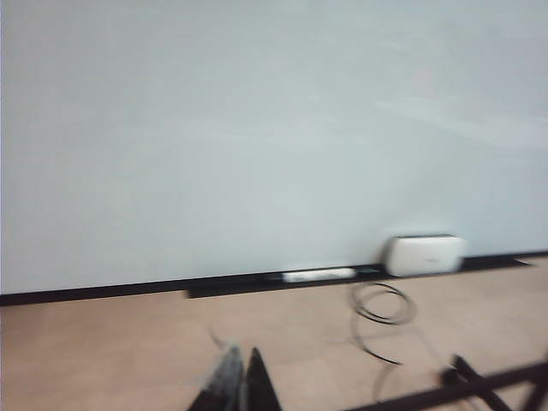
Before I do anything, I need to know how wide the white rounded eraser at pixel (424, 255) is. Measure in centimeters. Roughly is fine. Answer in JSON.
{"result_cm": 6}
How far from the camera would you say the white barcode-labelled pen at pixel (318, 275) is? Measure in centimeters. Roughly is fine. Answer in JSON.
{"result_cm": 57}
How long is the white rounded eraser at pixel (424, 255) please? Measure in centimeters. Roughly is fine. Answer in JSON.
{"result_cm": 13}
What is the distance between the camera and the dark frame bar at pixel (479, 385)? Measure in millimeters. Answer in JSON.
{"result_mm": 865}
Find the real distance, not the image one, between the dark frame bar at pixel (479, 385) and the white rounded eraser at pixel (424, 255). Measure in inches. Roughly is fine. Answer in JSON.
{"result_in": 19}
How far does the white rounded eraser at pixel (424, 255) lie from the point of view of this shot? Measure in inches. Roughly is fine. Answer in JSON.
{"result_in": 23}
